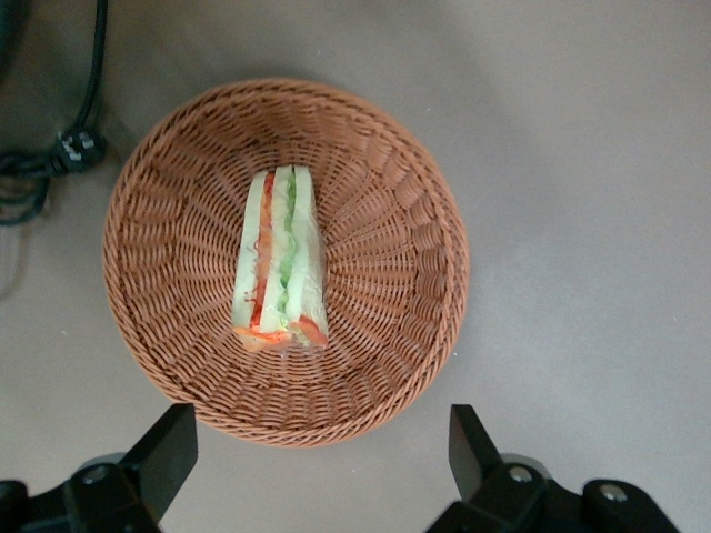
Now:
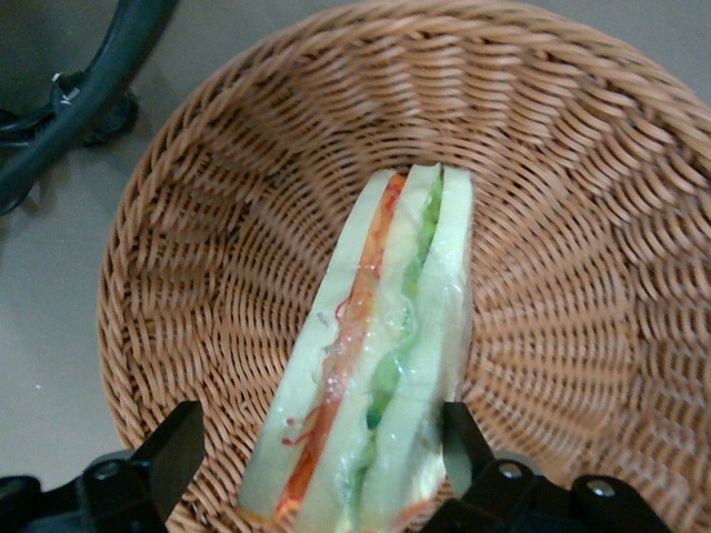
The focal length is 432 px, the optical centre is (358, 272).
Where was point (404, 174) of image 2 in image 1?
[273, 172]
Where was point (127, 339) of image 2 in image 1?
[122, 284]
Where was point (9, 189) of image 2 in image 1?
[31, 203]
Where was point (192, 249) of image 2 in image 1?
[155, 227]
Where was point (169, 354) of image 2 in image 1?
[149, 293]
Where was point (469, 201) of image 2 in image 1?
[310, 184]
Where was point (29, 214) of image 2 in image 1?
[44, 219]
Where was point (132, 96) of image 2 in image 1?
[104, 137]
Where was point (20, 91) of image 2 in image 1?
[29, 139]
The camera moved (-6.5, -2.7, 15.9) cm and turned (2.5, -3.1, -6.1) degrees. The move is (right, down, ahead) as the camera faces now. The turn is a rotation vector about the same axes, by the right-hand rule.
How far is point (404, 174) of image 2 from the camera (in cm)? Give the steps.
In image 1: (273, 172)
Lens distortion: small
Corrected for the turn = (273, 172) rotated by (-2.5, 3.1, 6.1) degrees = (308, 185)
Disparity in x = 308 - 404 = -96 px
Pixels from centre = 308 - 358 = -50 px
Depth = (focal length * move right - pixels from centre * move ahead) / disparity = (432 * (-6.5) - (-50) * 15.9) / (-96) = (-2808 - (-795)) / (-96) = -2013 / (-96) = 21.0 cm
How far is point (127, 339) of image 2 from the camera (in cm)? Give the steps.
In image 1: (122, 284)
Lens distortion: small
Corrected for the turn = (122, 284) rotated by (-2.5, 3.1, 6.1) degrees = (150, 279)
Disparity in y = 279 - 339 = -60 px
Pixels from centre = 279 - 272 = 7 px
Depth = (focal length * move down - pixels from centre * move ahead) / disparity = (432 * (-2.7) - 7 * 15.9) / (-60) = (-1166.4 - 111.3) / (-60) = -1277.7 / (-60) = 21.3 cm
